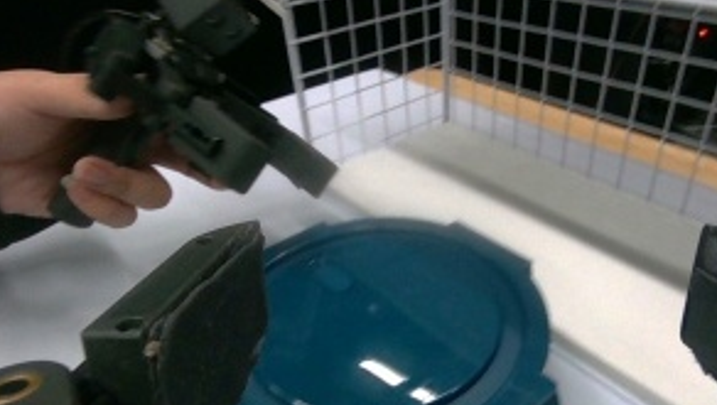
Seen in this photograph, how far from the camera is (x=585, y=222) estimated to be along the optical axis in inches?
14.02

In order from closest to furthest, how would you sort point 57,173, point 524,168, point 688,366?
point 688,366
point 57,173
point 524,168

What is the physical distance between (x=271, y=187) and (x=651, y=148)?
0.328 m

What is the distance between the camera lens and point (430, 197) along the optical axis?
40.6cm

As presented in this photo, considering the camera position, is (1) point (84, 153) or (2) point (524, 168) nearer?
(1) point (84, 153)

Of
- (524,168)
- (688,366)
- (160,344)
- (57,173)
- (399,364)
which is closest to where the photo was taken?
(160,344)

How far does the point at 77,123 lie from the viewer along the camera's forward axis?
1.052ft

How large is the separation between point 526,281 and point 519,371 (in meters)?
0.053

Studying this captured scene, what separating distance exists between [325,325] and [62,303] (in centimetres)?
22.6

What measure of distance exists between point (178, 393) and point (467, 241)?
20.5 centimetres

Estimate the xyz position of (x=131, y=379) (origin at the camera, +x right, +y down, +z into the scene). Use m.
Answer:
(-0.027, 0.021, 0.066)

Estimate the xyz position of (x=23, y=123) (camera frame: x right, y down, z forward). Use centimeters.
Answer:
(-17.6, -4.1, 30.8)

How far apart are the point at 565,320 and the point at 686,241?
115mm

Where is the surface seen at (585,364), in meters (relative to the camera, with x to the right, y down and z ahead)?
(0.120, 0.086, 0.266)

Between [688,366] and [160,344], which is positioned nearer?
[160,344]

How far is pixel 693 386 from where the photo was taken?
235mm

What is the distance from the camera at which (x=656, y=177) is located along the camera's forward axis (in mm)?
389

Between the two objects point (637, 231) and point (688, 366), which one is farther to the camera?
point (637, 231)

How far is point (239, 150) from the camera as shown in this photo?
0.763 ft

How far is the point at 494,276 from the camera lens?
238mm

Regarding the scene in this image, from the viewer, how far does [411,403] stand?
18.4 cm

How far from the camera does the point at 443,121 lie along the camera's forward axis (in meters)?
0.521

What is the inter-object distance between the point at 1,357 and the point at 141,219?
0.144m
